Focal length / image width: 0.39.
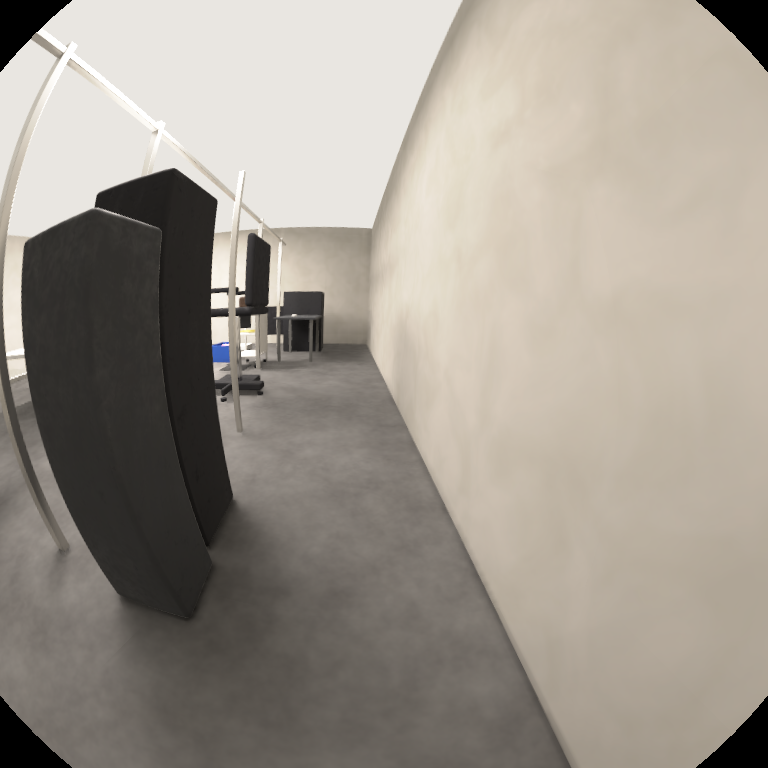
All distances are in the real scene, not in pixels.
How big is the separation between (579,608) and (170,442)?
1179 mm

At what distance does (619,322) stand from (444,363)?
3.593 ft

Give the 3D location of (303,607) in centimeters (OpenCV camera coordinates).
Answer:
(-27.5, 76.5, 79.4)

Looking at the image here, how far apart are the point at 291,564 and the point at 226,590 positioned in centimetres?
28.6

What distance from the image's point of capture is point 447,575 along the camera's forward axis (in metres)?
0.974

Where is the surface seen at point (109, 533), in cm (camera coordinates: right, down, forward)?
(-77.1, 42.0, 50.6)

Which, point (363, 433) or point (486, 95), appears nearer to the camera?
point (486, 95)

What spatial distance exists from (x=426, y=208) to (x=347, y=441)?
1755 millimetres

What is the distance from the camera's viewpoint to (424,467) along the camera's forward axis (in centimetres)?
180.9

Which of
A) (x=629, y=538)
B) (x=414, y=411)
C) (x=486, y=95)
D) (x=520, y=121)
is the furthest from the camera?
(x=414, y=411)

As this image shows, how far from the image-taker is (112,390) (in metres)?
0.476

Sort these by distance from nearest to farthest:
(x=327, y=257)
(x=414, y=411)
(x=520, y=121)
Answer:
(x=520, y=121) < (x=414, y=411) < (x=327, y=257)

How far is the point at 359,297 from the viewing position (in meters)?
7.234

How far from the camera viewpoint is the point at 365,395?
3.247 m

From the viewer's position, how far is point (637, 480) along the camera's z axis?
0.379 meters

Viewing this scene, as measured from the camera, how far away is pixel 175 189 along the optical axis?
0.653m

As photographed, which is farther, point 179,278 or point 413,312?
point 413,312

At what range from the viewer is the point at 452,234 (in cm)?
135.0

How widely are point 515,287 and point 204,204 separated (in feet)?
3.876

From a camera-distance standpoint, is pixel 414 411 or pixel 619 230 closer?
pixel 619 230

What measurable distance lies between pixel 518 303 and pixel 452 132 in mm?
1194

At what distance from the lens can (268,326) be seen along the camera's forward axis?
5.805 m

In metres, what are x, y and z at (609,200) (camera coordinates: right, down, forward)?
(0.460, -0.375, 0.402)
